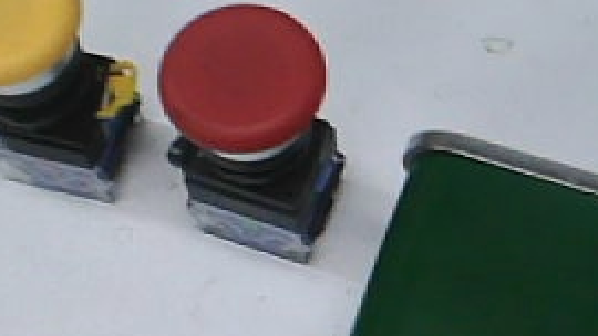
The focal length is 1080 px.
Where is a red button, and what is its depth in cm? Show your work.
Pixel: (242, 69)
Edges: (160, 78), (324, 78)
Apparent size = 324 − 160 = 164 px
Physical size ≈ 3.7 cm
Depth = focal length × physical size ÷ apparent size = 1080 × 3.7 ÷ 164 = 24.4 cm
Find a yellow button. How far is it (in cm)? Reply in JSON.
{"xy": [1, 7], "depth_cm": 25.2}
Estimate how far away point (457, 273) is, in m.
0.240
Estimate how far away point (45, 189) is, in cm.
31.8
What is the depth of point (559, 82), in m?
0.335
